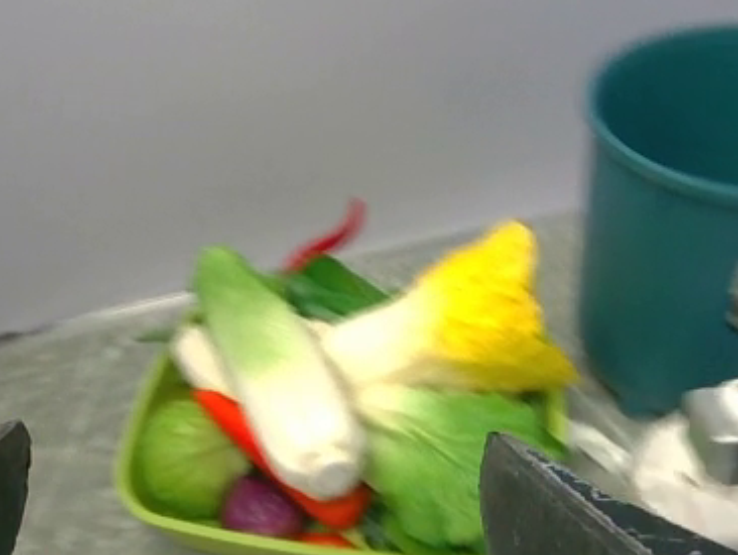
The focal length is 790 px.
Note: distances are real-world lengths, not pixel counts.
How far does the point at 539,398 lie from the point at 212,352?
0.918 ft

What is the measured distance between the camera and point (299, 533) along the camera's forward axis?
61.2 centimetres

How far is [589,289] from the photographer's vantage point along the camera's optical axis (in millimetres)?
704

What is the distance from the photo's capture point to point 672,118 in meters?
0.730

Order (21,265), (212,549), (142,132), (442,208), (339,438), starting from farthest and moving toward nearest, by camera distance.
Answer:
(442,208) > (21,265) > (142,132) > (212,549) > (339,438)

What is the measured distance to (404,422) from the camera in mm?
567

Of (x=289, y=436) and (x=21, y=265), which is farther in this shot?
(x=21, y=265)

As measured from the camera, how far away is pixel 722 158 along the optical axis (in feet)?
2.455

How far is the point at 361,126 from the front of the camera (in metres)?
0.845

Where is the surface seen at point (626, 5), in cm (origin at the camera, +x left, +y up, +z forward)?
(-25.0, 26.6, 83.3)

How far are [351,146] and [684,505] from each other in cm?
48.9

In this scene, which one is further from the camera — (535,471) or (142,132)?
(142,132)

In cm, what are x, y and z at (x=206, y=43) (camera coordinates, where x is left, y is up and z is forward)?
(15.2, 21.6, 74.2)

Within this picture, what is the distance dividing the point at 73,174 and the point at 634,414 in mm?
589

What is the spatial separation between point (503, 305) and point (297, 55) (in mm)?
336

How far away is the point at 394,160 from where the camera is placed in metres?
0.884

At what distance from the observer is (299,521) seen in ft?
1.997

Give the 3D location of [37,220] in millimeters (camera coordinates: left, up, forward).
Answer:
(347, 60, 804)

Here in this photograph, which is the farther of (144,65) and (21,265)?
(21,265)

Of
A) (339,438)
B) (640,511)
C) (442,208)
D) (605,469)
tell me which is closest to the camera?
(640,511)

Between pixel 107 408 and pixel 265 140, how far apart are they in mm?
320

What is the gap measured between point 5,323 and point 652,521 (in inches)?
35.30

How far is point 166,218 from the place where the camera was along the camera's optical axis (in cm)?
85.1
